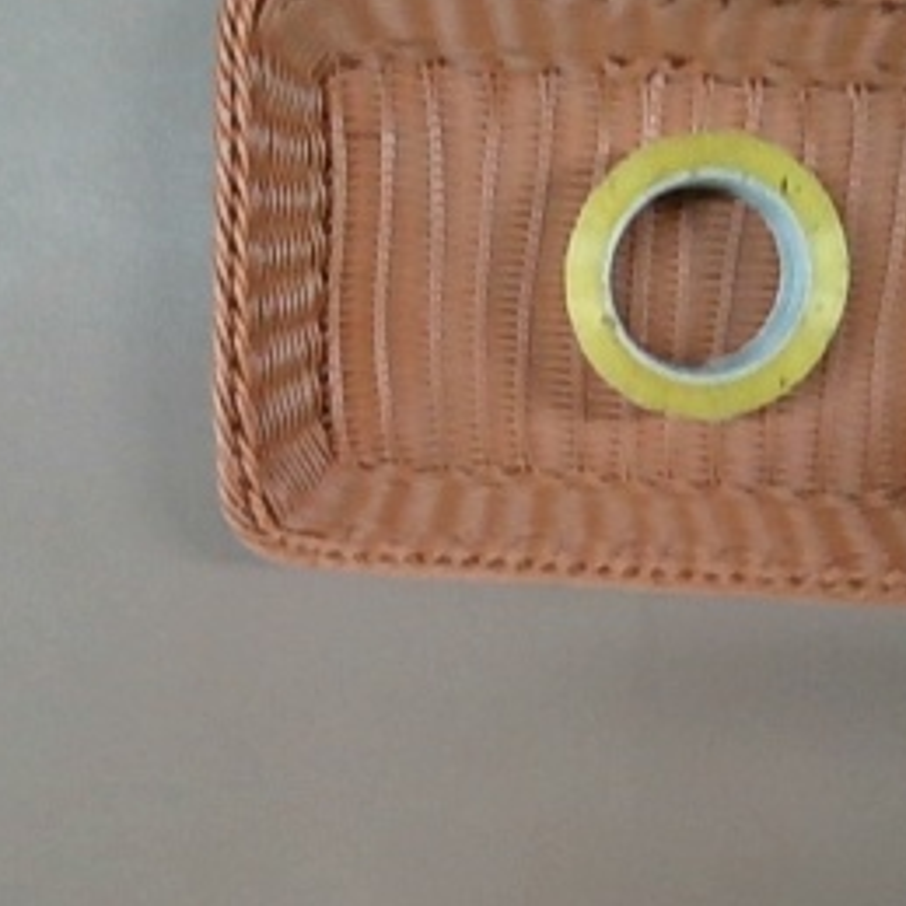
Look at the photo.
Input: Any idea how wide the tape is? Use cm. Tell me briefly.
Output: Measured across, the tape comes to 11.4 cm.
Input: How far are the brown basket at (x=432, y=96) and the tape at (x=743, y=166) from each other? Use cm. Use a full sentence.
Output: In the real scene, the brown basket at (x=432, y=96) and the tape at (x=743, y=166) are separated by 14.1 cm, point to point.
